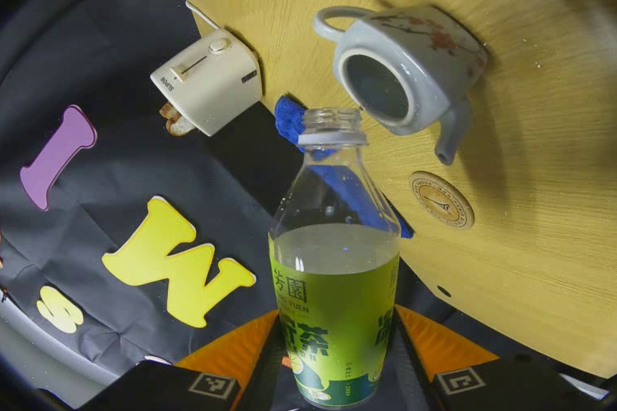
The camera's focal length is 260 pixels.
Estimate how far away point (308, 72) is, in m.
0.29
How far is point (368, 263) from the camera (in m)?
0.09
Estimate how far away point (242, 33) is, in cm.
30.4
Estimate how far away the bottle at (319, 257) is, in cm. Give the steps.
True size ≈ 4.9 cm
Opposite edges: (270, 254), (397, 262)
Size in the image = √((397 - 270)² + (262 - 254)²) = 127 px
Distance from the camera = focal length · true size / size in the image = 260 · 4.9 / 127 = 10.0 cm
